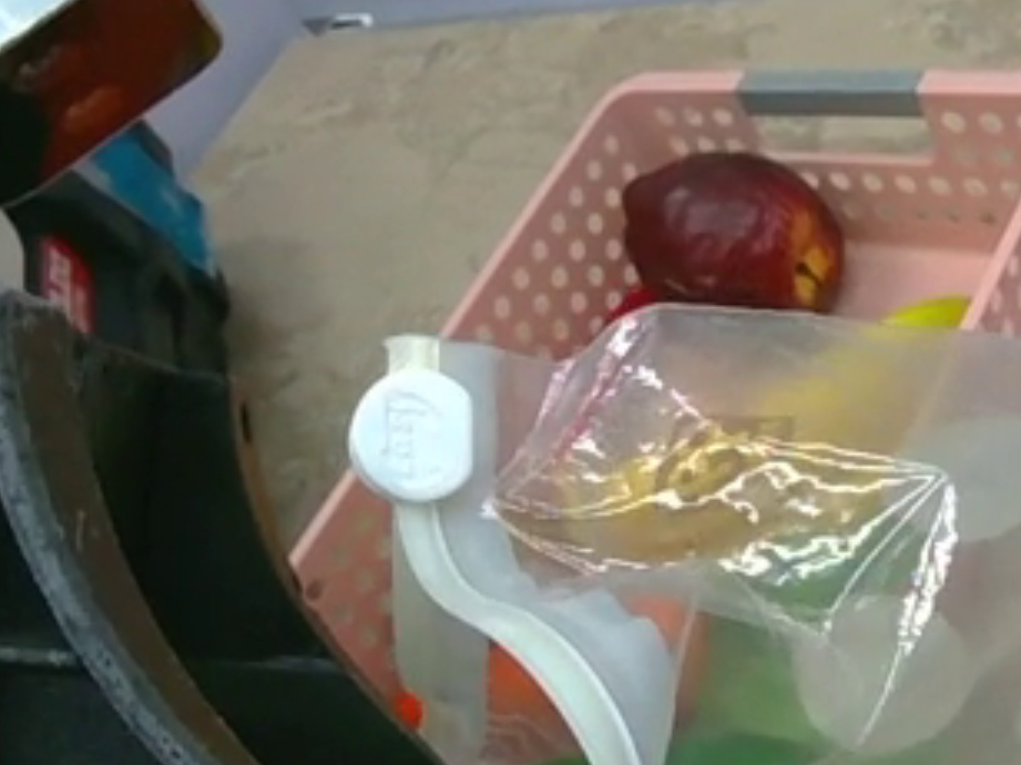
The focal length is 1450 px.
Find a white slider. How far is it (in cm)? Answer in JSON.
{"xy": [410, 434], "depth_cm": 17.1}
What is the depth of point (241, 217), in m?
0.848
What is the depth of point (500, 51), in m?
0.833
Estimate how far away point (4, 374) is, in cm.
14.7
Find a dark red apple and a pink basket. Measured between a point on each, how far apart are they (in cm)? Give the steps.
Dark red apple: at (733, 234), depth ≈ 54.5 cm
Pink basket: at (949, 191), depth ≈ 54.7 cm
Gap in the image plane ≈ 8.4 cm
Depth gap = 54.7 - 54.5 = 0.2 cm
Distance = √(gap in the image plane² + depth gap²) = √(8.4² + 0.2²) = 8.4 cm
